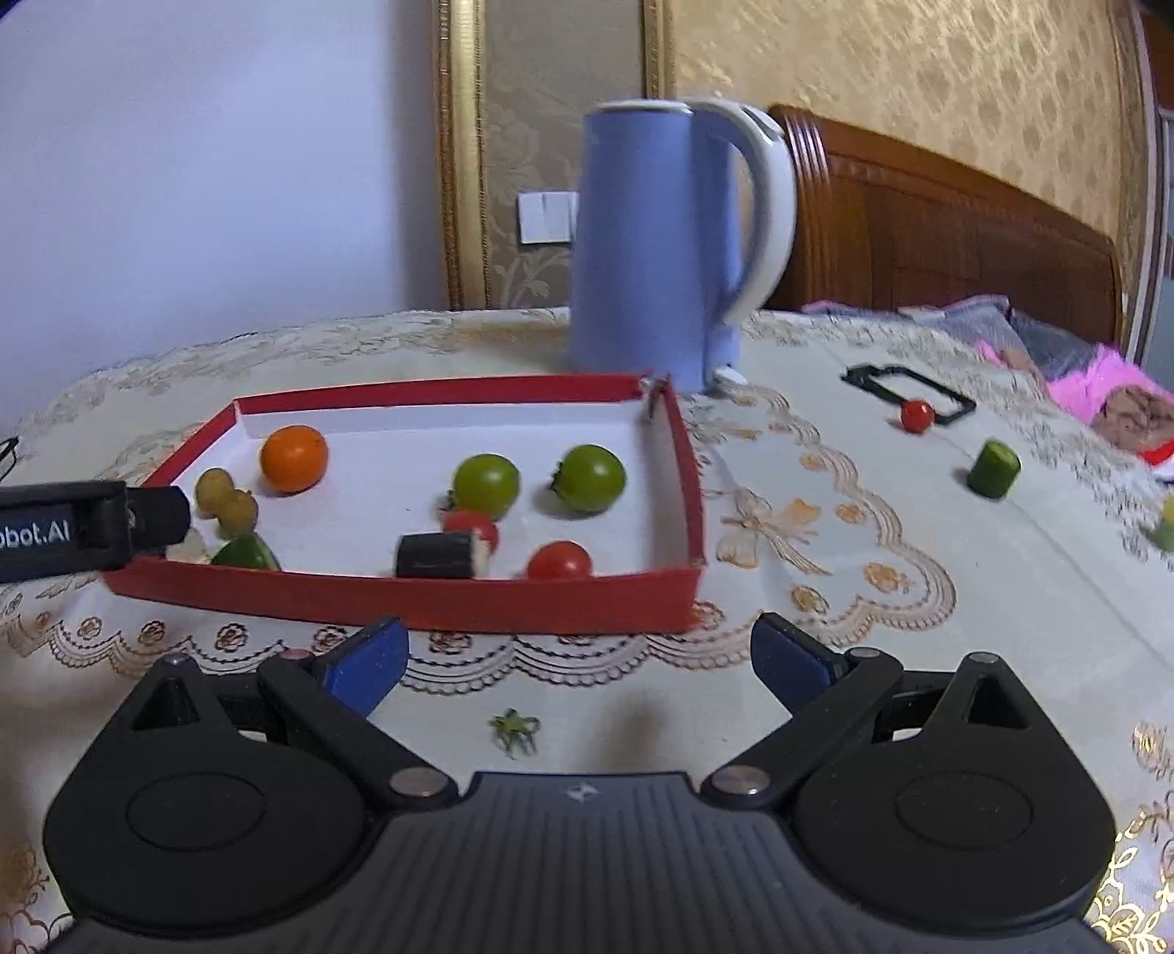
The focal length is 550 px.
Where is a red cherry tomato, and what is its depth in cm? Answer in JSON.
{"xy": [915, 412], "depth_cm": 35.6}
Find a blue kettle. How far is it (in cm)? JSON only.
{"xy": [662, 286], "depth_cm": 37.5}
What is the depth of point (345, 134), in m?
0.746
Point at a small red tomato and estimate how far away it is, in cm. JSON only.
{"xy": [560, 561], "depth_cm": 21.7}
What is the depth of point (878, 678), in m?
0.077
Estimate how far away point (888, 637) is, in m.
0.202
